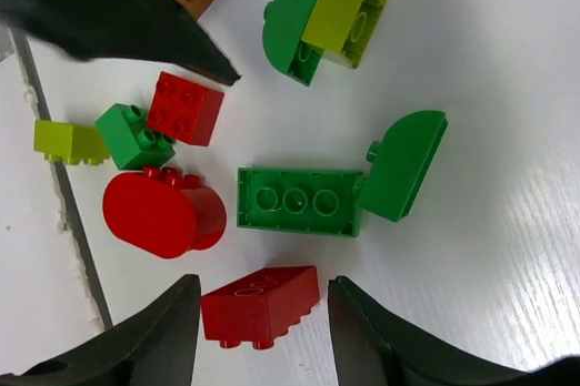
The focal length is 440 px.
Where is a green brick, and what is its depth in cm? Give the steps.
Location: (279, 200)
Edges: (298, 232), (300, 170)
Size in the image = √((300 - 298)² + (232 - 170)²) = 62 px
True size ≈ 3.1 cm
Depth = focal length × true size / size in the image = 440 × 3.1 / 62 = 22.0 cm
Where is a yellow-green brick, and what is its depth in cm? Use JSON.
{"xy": [350, 2], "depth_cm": 18.0}
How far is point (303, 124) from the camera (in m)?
0.22
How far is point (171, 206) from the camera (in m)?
0.23
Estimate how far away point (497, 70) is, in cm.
18.7
